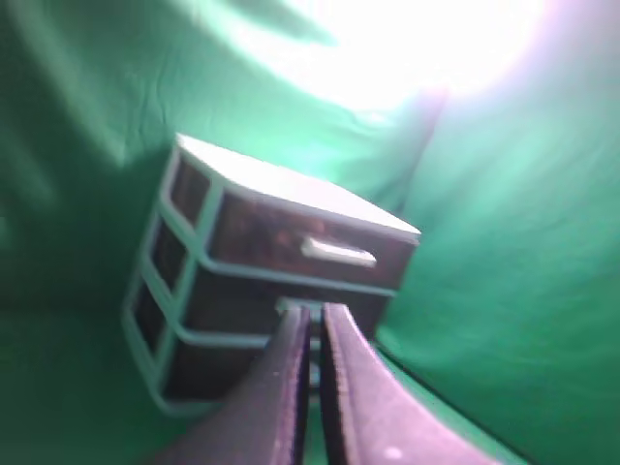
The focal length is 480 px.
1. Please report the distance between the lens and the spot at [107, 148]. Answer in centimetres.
67.2 centimetres
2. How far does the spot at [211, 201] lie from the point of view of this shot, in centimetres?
55.7 centimetres
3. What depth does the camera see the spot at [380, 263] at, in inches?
27.2 inches
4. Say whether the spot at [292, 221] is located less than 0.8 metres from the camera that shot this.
yes
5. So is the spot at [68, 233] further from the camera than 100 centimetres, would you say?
no
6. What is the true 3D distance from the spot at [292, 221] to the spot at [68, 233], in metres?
0.332 metres
